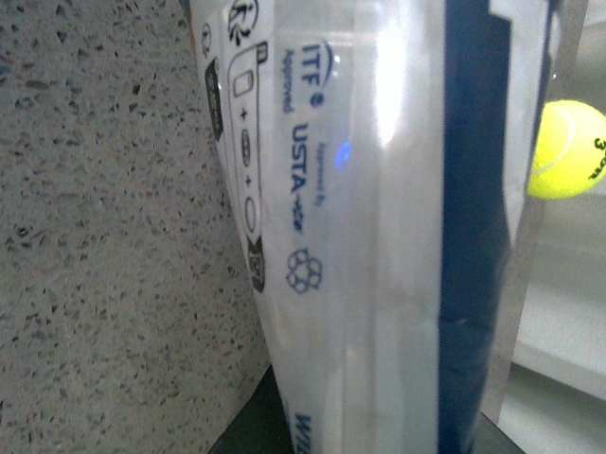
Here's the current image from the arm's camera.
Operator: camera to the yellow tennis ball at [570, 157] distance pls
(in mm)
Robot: 245 millimetres
